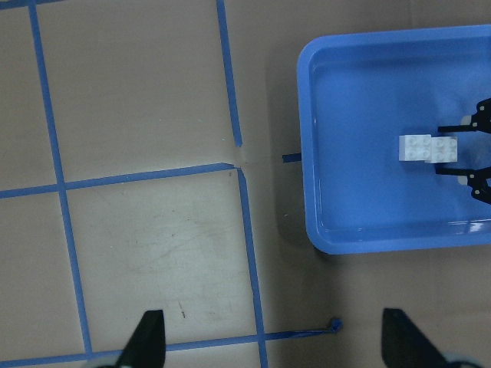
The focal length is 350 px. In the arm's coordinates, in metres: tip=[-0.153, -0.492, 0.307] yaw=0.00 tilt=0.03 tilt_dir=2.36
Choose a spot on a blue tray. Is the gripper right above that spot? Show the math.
Blue tray: pixel (372, 88)
Spot straight below the gripper: (261, 207)
Gap right in the picture ≈ 0.144 m
Gap up in the picture ≈ 0.154 m
Picture right, in the arm's axes = (cos(yaw), sin(yaw)) = (cos(0.00), sin(0.00)) = (1.000, 0.000)
Picture up, in the arm's axes = (-sin(yaw), cos(yaw)) = (0.000, 1.000)
Move = gap right × picture right + gap up × picture up = 0.144 × (1.000, 0.000) + 0.154 × (0.000, 1.000) = (0.144, 0.154) m
Goal = tip + move = (-0.153, -0.492) + (0.144, 0.154) = (-0.009, -0.338) m
Length of the move = √(0.144² + 0.154²) = 0.211 m
Lined up (within 0.02 m)? 0.211 ≥ 0.02, so no
